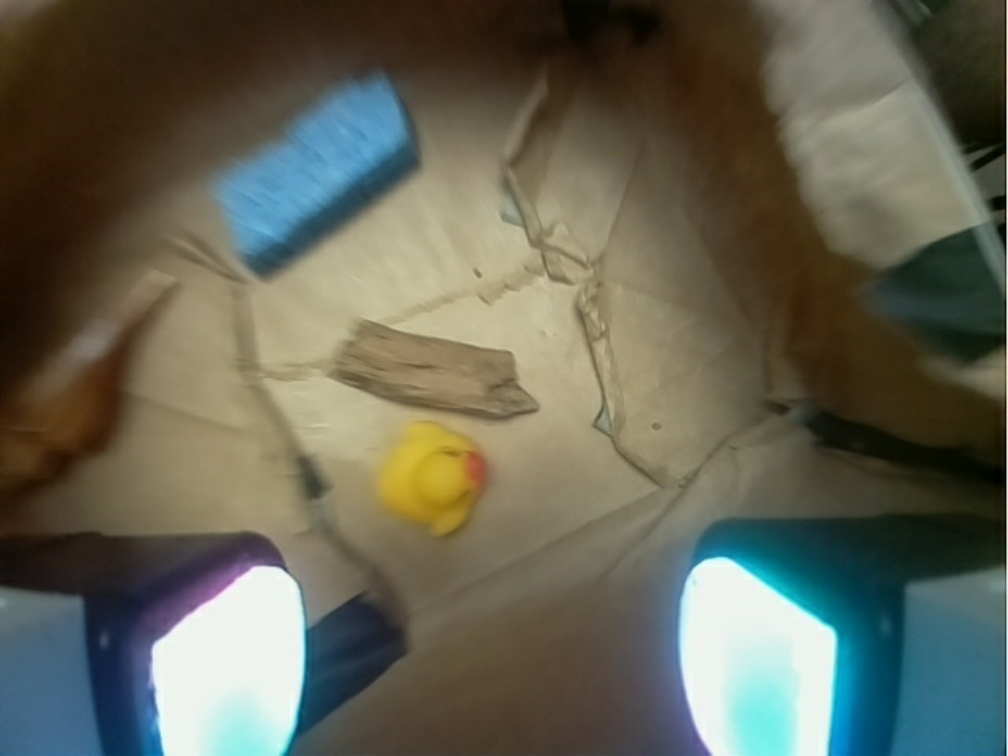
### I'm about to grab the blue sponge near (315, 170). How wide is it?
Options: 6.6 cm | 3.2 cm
3.2 cm

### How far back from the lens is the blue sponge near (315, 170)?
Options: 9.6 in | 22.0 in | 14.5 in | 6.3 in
6.3 in

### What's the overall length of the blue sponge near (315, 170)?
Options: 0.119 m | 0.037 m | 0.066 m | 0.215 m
0.066 m

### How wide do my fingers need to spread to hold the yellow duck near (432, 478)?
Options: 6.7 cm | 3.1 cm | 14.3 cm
3.1 cm

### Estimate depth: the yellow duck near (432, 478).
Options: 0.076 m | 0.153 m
0.153 m

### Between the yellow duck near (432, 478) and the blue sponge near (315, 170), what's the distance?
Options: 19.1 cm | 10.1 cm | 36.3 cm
10.1 cm

